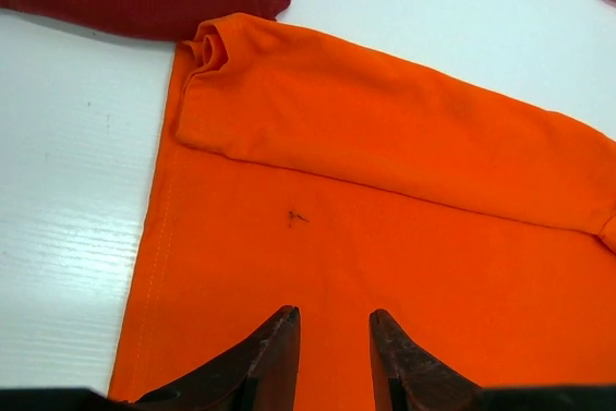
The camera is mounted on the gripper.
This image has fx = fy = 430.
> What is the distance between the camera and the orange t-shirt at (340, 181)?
12.5 inches
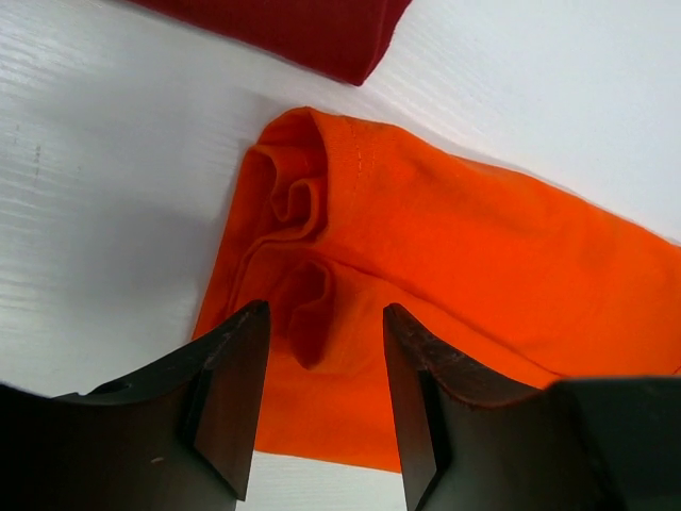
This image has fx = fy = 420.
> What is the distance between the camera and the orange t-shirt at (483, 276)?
8.4 inches
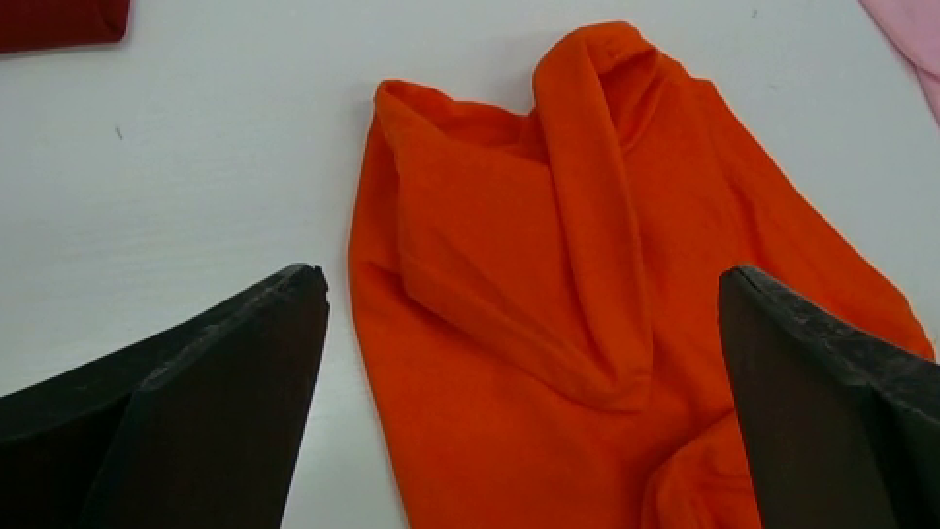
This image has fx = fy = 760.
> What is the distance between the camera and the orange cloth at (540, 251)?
14.5 inches
